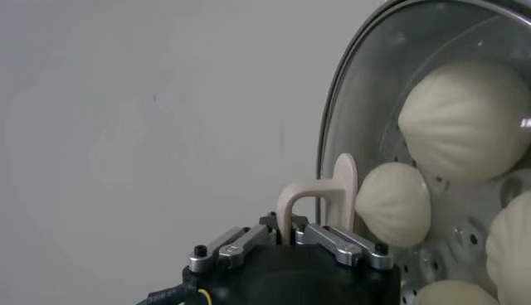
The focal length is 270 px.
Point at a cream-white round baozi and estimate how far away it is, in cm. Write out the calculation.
Location: (465, 113)
Edges: (464, 62), (464, 180)
Size in the image = 180 - 62 = 118 px
Real size ≈ 7.2 cm
Distance = focal length · real size / size in the image = 270 · 7.2 / 118 = 16.5 cm
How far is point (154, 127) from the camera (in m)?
0.474
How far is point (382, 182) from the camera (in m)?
0.247
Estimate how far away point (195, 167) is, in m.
0.485
